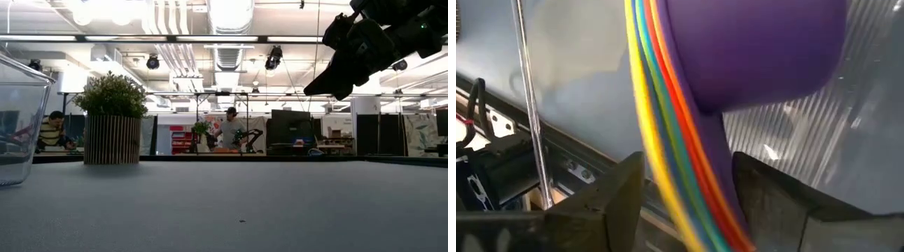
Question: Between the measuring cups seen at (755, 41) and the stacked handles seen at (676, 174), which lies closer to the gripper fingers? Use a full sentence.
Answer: Weighing the measuring cups seen at (755, 41) against the stacked handles seen at (676, 174), the one closer to the hand is the stacked handles.

